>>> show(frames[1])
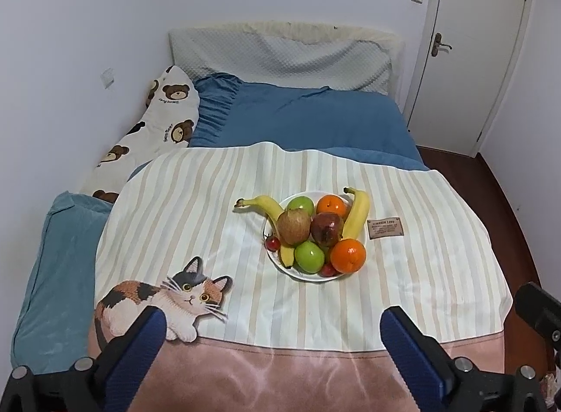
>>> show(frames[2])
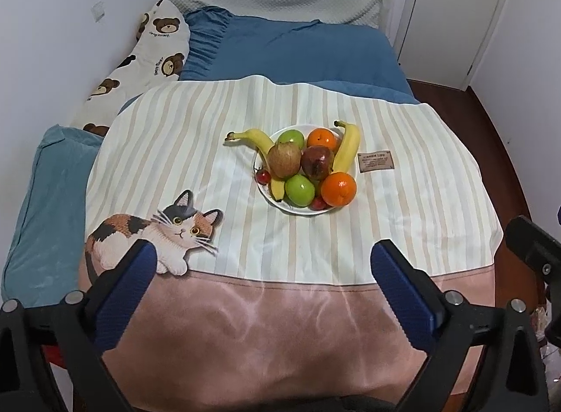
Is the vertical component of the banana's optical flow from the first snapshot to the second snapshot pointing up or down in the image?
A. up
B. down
A
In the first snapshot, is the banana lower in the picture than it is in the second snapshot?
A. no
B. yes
B
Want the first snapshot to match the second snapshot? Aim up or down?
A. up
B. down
B
